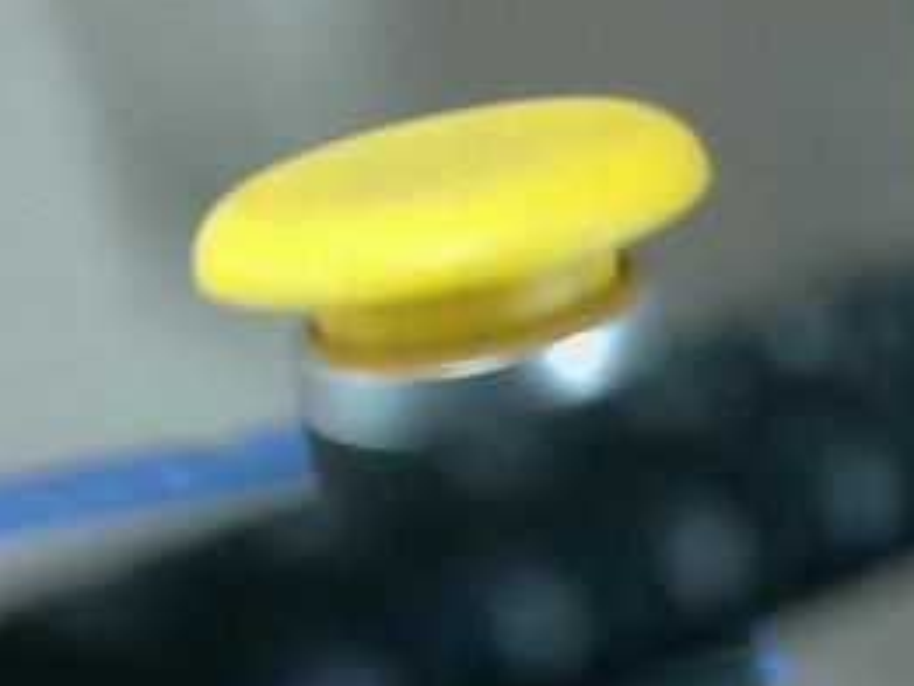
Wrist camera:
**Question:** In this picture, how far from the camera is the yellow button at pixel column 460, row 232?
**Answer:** approximately 14.6 cm

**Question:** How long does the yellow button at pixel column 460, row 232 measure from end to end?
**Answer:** approximately 5.1 cm

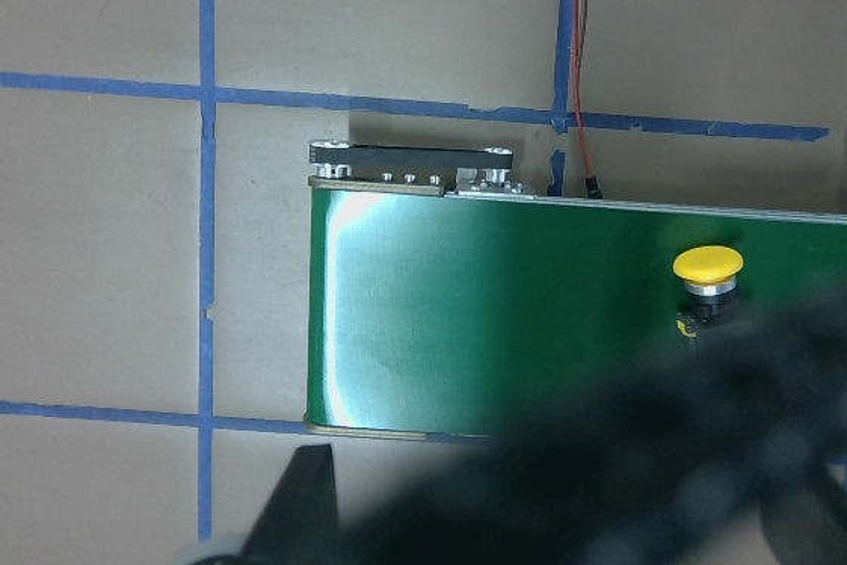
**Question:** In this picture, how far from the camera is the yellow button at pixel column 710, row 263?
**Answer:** approximately 41.2 cm

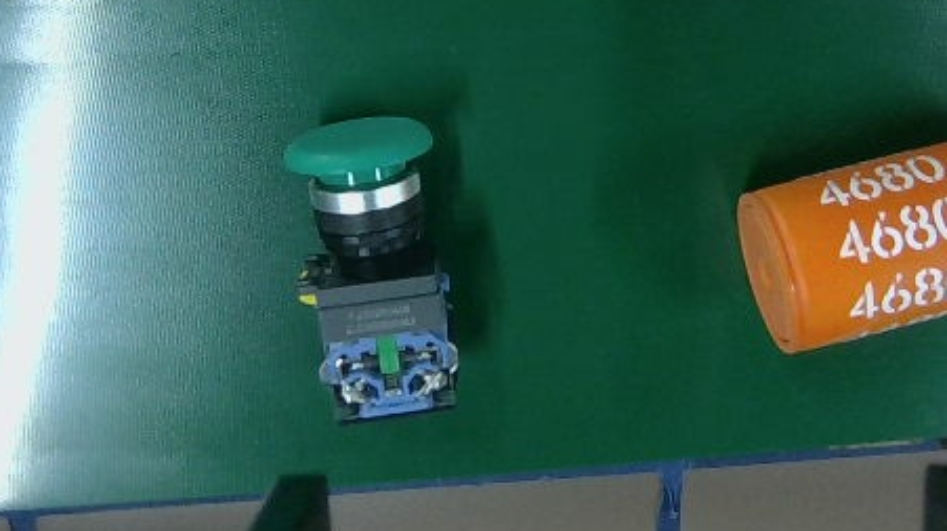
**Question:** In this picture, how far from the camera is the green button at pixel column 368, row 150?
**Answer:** approximately 25.5 cm

